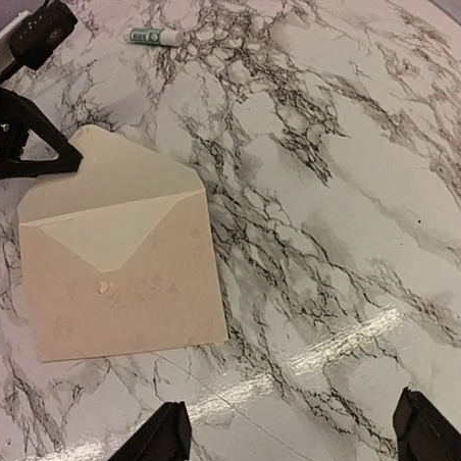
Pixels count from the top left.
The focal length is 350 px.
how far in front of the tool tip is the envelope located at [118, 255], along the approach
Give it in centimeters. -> about 14.4 centimeters
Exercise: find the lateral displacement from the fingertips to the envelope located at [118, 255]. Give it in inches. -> left 4.6 inches
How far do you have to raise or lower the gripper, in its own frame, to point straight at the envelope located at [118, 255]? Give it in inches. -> down 0.9 inches
